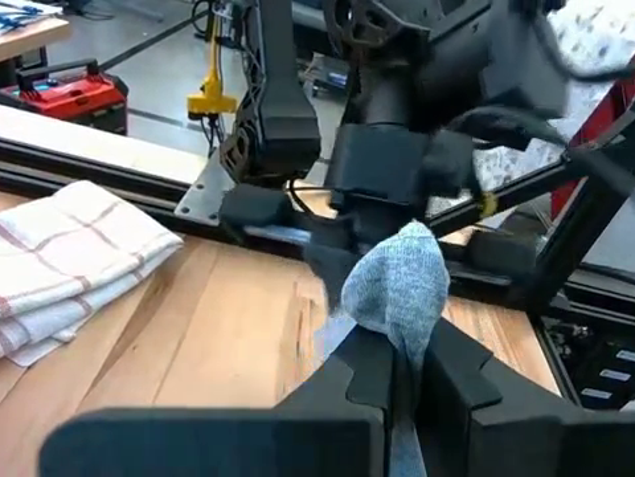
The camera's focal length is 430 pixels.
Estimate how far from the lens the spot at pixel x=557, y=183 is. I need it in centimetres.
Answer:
I'd say 43.9 cm.
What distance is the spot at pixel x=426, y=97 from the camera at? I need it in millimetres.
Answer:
It's roughly 259 mm from the lens.
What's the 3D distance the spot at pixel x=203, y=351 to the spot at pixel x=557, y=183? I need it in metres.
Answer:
Close to 0.395 m.
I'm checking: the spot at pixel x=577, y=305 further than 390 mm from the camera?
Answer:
Yes
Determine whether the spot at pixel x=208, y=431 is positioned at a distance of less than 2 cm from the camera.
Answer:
No
